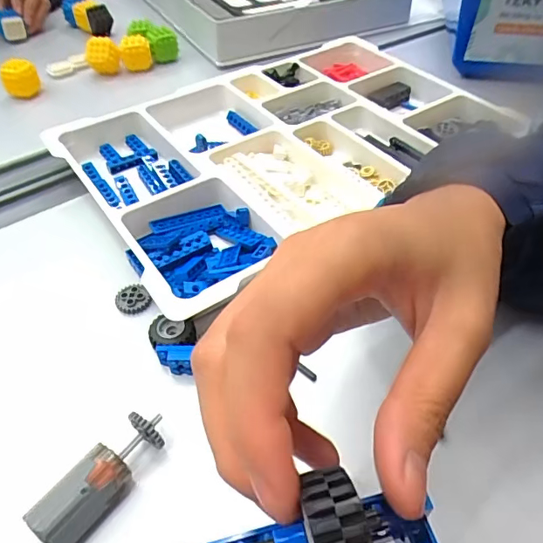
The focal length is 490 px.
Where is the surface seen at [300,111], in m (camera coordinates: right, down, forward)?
(0.030, -0.163, 0.496)

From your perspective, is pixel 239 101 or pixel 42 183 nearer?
pixel 42 183

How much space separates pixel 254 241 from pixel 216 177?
2.75 inches

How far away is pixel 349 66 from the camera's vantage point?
1.835 feet

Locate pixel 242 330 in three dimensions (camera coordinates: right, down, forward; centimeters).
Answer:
(-0.7, 1.5, 12.3)

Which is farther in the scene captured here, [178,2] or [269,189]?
[178,2]

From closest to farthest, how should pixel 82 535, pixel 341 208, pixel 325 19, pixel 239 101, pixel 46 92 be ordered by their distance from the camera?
pixel 82 535 → pixel 341 208 → pixel 239 101 → pixel 46 92 → pixel 325 19

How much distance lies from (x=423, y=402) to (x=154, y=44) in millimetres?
586

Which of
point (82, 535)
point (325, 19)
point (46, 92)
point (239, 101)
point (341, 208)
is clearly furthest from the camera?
point (325, 19)

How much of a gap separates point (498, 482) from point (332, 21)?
22.70 inches

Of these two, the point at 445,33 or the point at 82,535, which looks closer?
the point at 82,535

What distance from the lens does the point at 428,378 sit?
145 millimetres

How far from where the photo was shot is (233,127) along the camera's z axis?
0.495 metres

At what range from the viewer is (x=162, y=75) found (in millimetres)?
587

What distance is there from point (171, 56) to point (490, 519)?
1.941ft

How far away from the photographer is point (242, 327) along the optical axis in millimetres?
124

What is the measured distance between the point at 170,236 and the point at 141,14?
2.056 feet

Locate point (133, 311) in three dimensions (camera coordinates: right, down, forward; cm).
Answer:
(-9.6, 2.8, 33.8)

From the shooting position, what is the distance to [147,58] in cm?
58.8

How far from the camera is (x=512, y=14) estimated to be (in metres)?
0.508

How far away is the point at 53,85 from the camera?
22.45 inches

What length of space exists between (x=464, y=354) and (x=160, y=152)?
37.8 cm

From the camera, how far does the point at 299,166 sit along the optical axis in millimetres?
425
